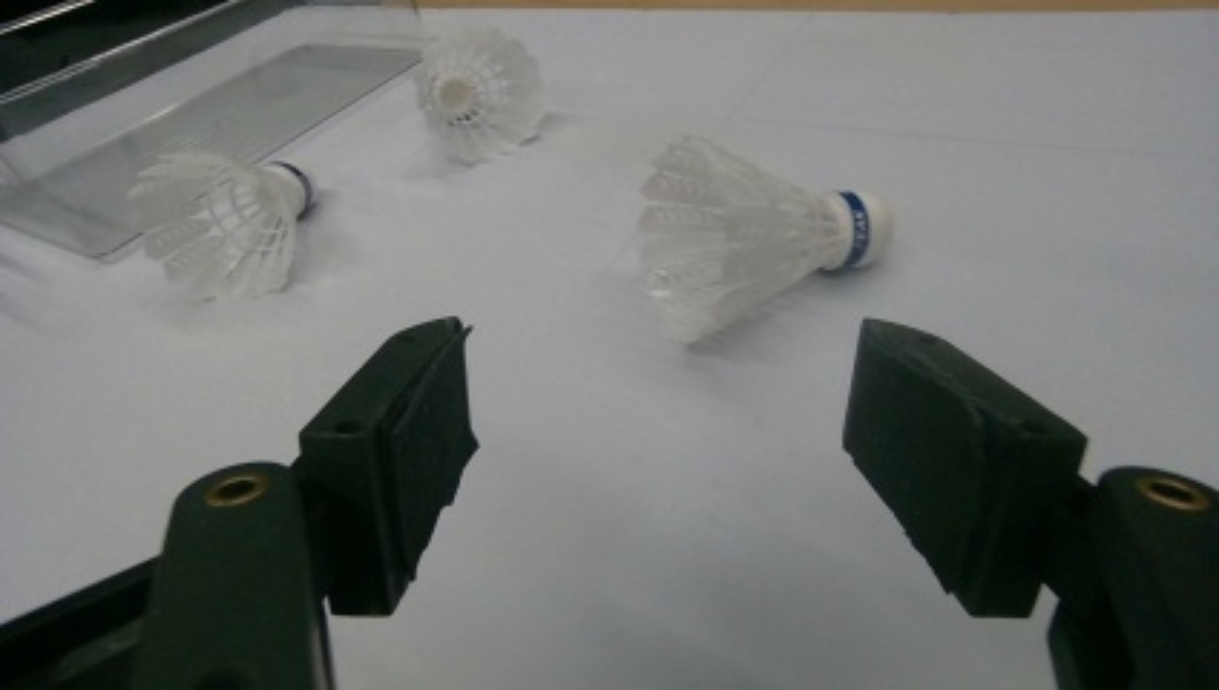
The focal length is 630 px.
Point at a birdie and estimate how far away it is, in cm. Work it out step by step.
Location: (222, 208)
Edges: (208, 298), (226, 158)
Size in pixels = sqrt((226 - 208)^2 + (298 - 158)^2) = 141 px
Actual size ≈ 6.0 cm
Depth = focal length * actual size / size in pixels = 630 * 6.0 / 141 = 26.8 cm
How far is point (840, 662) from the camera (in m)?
0.128
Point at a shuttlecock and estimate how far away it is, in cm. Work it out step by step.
Location: (475, 73)
Edges: (426, 112), (536, 71)
Size in pixels = sqrt((536 - 426)^2 + (112 - 71)^2) = 117 px
Actual size ≈ 5.8 cm
Depth = focal length * actual size / size in pixels = 630 * 5.8 / 117 = 31.2 cm
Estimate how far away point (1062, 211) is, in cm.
22.2
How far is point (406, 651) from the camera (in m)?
0.143
